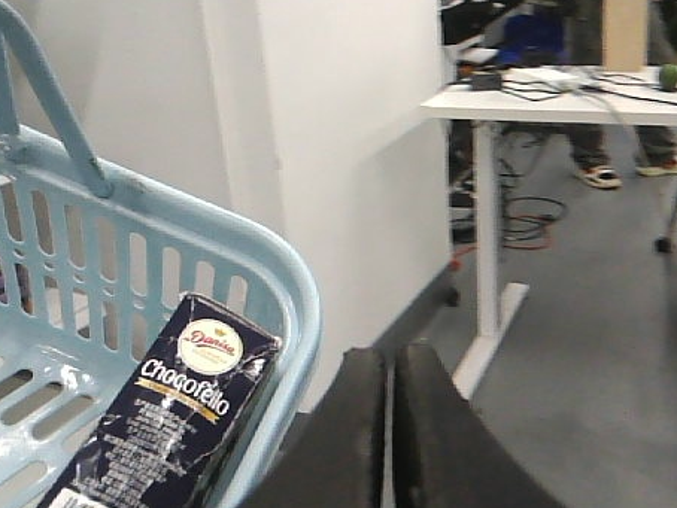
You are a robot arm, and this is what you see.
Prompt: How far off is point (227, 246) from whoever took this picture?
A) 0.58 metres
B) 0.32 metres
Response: B) 0.32 metres

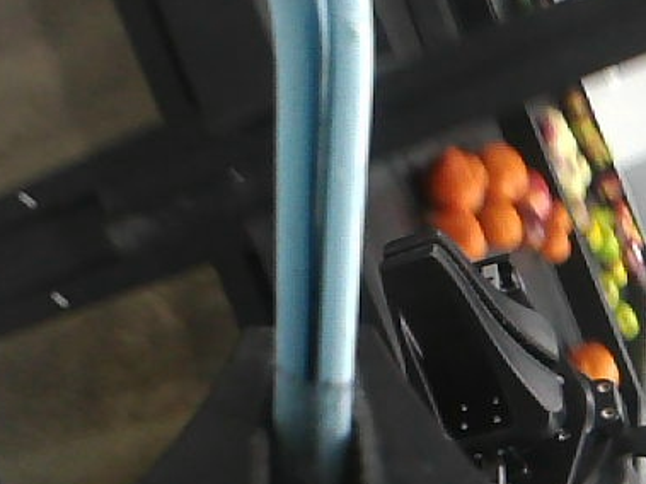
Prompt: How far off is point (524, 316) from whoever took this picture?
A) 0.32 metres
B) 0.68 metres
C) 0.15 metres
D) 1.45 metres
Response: A) 0.32 metres

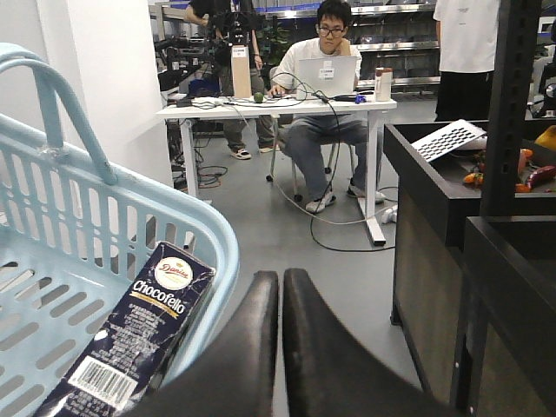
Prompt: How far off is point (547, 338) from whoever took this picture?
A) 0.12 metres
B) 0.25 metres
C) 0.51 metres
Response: C) 0.51 metres

